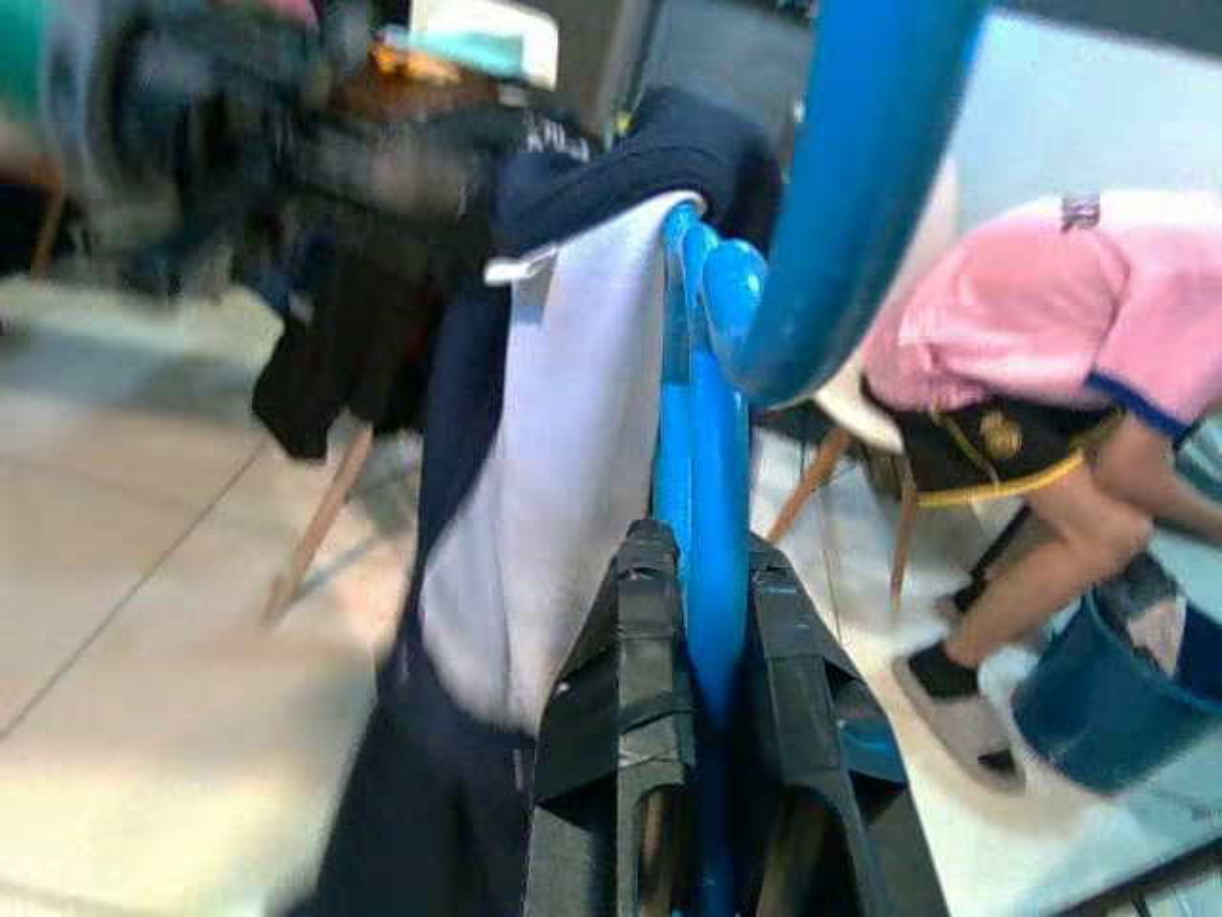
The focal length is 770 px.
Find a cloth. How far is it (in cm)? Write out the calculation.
Position in the image: (1079, 300)
Edges: (1043, 199), (1043, 402)
Apparent size = 402 − 199 = 203 px
True size ≈ 27.4 cm
Depth = focal length × true size / apparent size = 770 × 27.4 / 203 = 103.9 cm
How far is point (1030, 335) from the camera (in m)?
1.035
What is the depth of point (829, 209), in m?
0.062
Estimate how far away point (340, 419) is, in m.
0.871
